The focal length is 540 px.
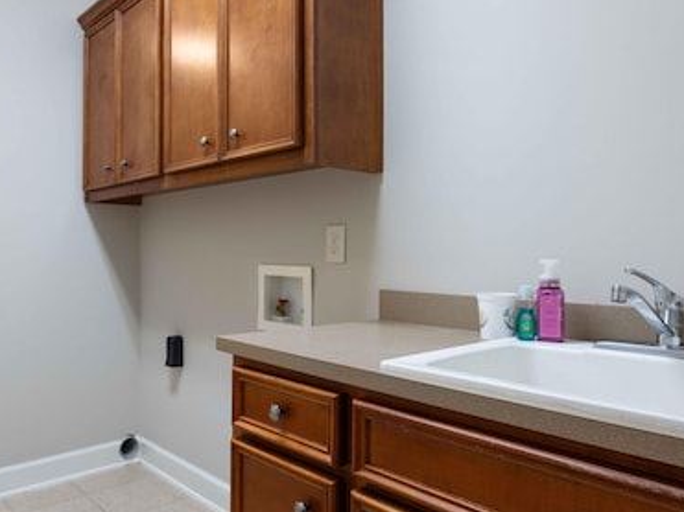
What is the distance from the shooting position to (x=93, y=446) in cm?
248

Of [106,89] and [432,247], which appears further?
[106,89]

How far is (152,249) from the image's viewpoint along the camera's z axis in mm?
2597

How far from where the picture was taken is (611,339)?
1.28m

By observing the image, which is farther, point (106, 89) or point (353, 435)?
point (106, 89)

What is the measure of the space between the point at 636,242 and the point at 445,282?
0.46 metres

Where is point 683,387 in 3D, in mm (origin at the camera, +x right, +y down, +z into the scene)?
(587, 234, 1081)

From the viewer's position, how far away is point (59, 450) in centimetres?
235

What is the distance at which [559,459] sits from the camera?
77 cm

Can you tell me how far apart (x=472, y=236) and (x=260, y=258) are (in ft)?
2.79

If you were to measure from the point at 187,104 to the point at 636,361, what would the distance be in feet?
4.82

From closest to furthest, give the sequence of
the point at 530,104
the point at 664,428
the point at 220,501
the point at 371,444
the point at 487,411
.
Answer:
the point at 664,428, the point at 487,411, the point at 371,444, the point at 530,104, the point at 220,501

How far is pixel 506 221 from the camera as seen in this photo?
57.3 inches

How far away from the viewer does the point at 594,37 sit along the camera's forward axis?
132 centimetres

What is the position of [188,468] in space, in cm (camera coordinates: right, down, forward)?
(-69, 95, 233)

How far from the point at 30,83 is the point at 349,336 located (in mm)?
1972

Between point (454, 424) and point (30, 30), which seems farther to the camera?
point (30, 30)

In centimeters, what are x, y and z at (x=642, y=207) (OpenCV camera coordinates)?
(61, -10, 127)

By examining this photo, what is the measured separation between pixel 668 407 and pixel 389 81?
107cm

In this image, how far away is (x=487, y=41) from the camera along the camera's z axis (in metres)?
1.48

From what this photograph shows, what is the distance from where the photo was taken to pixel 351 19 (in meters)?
1.57

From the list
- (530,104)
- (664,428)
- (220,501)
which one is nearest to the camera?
(664,428)

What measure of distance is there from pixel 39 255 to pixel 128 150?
0.70 m
